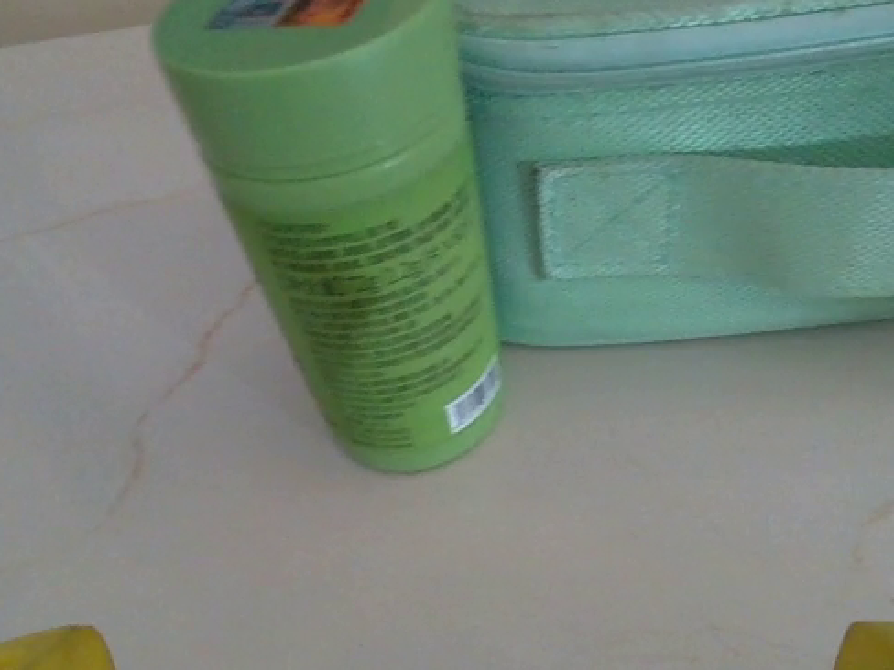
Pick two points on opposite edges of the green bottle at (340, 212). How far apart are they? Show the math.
Physical size ≈ 4.5 cm
Opposite edges: (236, 229), (477, 192)
Size in pixels = √((477 - 236)² + (229 - 192)²) = 244 px
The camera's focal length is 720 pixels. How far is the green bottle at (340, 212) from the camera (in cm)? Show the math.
Depth = focal length × physical size / size in pixels = 720 × 4.5 / 244 = 13.3 cm
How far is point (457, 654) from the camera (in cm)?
15.3
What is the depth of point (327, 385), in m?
0.16
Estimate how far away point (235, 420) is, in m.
0.20
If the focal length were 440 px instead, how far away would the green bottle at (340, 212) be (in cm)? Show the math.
Depth = focal length × physical size / size in pixels = 440 × 4.5 / 244 = 8.1 cm
